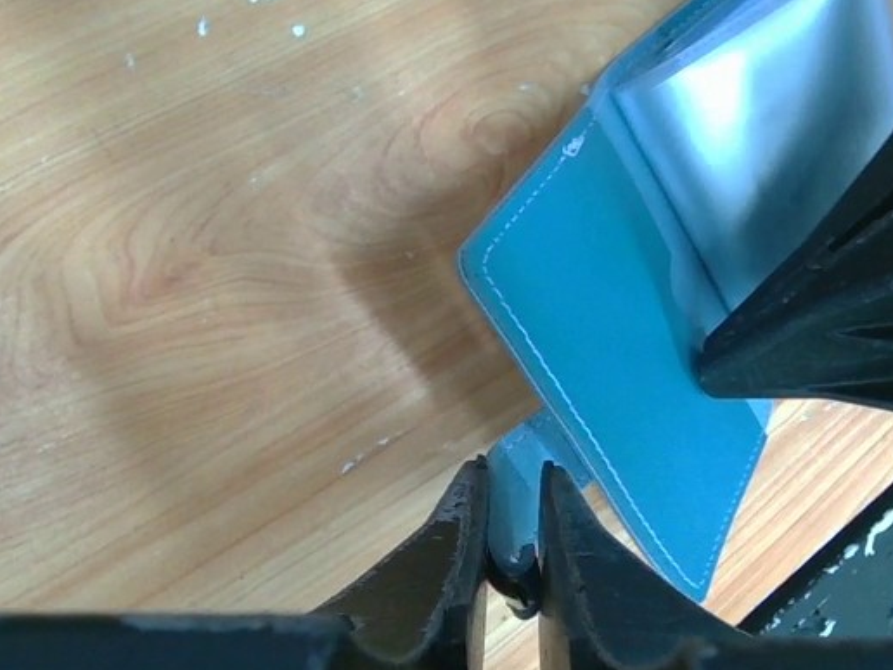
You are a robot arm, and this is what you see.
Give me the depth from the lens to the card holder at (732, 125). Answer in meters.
0.173
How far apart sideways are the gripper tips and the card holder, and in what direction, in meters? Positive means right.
0.050
